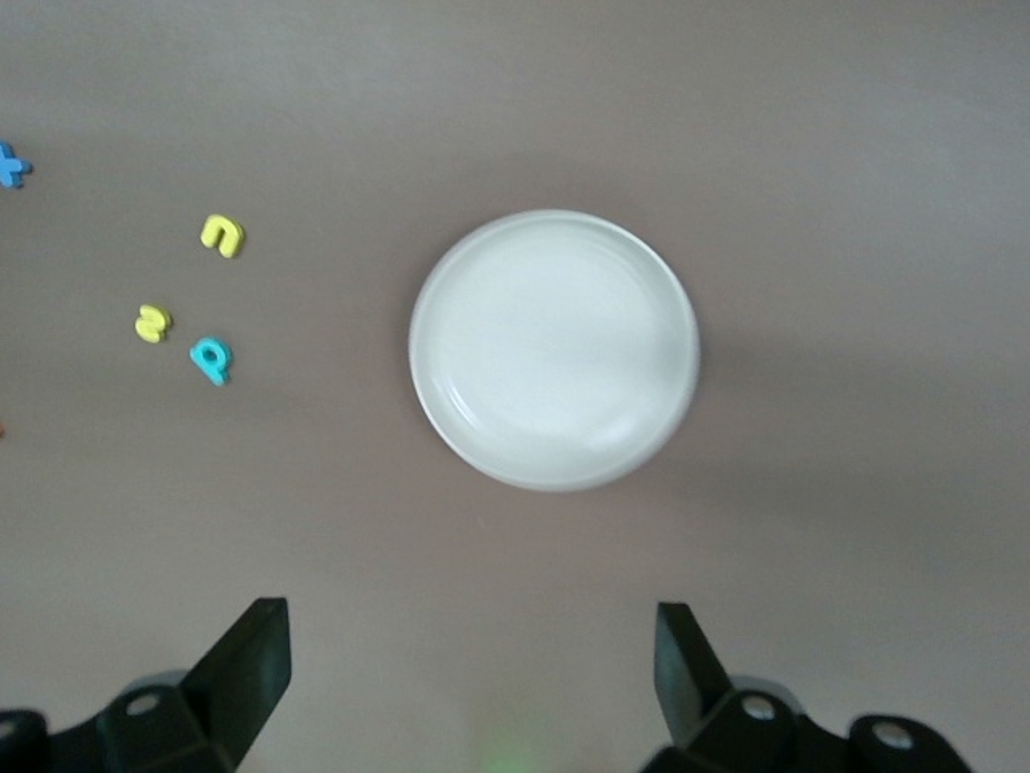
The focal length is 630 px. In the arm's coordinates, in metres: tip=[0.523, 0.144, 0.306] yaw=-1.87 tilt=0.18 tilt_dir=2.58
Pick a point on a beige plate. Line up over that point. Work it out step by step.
Beige plate: pixel (556, 348)
Going straight down, the gripper lands at: (519, 350)
Offset right in the picture ≈ 0.027 m
Offset up in the picture ≈ 0.001 m
Picture right, in the arm's axes = (cos(yaw), sin(yaw)) = (cos(-1.87), sin(-1.87)) = (-0.295, -0.956)
Picture up, in the arm's axes = (-sin(yaw), cos(yaw)) = (0.956, -0.295)
Move = offset right × picture right + offset up × picture up = 0.027 × (-0.295, -0.956) + 0.001 × (0.956, -0.295) = (-0.007, -0.026) m
Goal = tip + move = (0.523, 0.144) + (-0.007, -0.026) = (0.516, 0.118) m
Distance to move = √((-0.007)² + (-0.026)²) = 0.027 m
Already lined up (within 0.02 m)? 0.027 ≥ 0.02, so no
